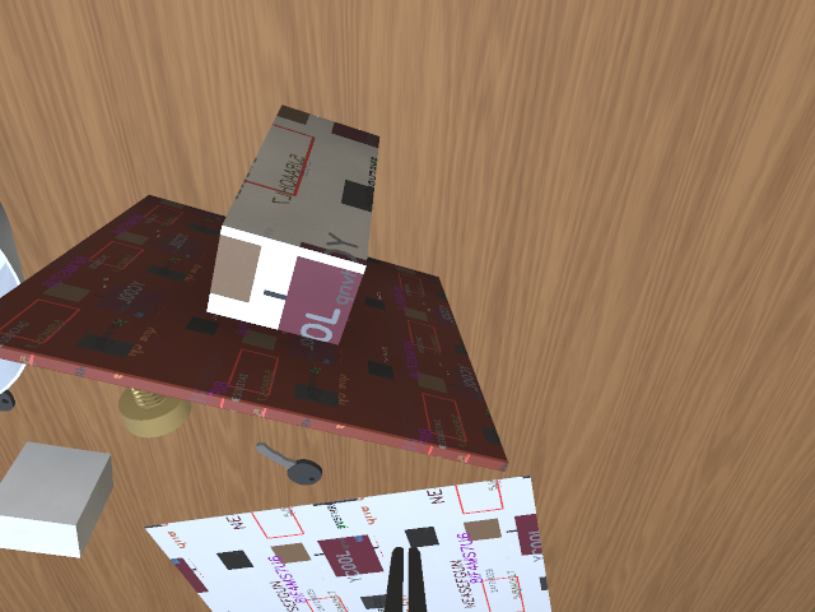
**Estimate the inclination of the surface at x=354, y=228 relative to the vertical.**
0°.

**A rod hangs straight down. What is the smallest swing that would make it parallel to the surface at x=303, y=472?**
89°.

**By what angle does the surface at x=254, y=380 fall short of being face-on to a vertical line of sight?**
75°.

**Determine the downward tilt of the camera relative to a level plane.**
53°.

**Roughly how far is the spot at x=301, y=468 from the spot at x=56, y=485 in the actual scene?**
15.5 cm.

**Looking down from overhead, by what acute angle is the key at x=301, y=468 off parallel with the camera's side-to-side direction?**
45°.

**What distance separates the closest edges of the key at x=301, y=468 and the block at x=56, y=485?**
10.3 cm.

